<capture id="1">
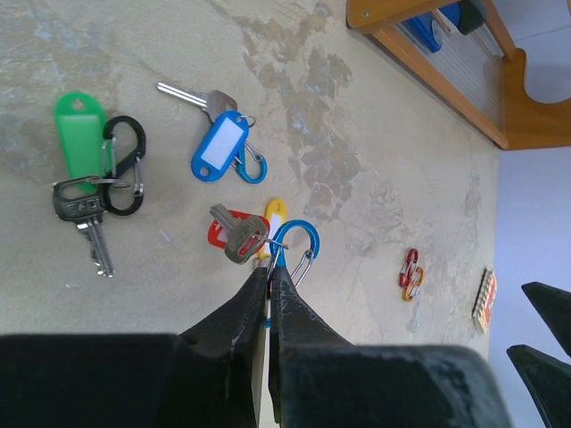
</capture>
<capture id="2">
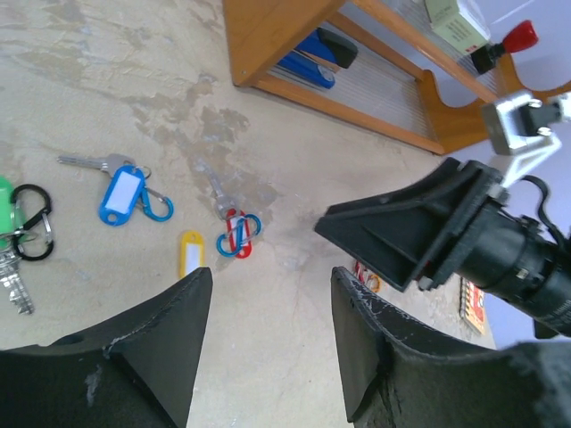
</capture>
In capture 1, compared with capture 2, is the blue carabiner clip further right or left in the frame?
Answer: Right
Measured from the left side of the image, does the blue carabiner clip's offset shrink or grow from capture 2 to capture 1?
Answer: Grow
